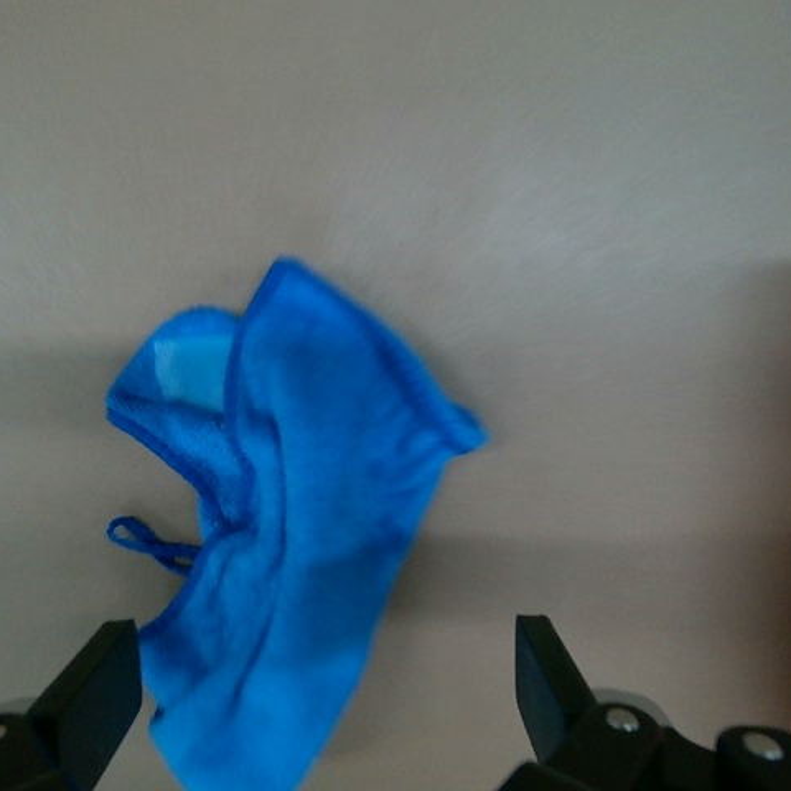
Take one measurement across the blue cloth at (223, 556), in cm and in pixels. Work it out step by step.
Physical size ≈ 15.1 cm
Endpoints: (153, 693), (354, 303)
Size in pixels = √((354 − 153)² + (693 − 303)²) = 439 px
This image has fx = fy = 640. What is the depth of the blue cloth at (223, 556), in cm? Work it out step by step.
Distance from the camera = focal length × physical size / size in pixels = 640 × 15.1 / 439 = 22.0 cm
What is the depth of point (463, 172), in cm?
21.5
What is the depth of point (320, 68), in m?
0.212
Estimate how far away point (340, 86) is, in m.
0.213
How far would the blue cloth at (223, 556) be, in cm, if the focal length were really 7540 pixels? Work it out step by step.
Distance from the camera = focal length × physical size / size in pixels = 7540 × 15.1 / 439 = 259.3 cm
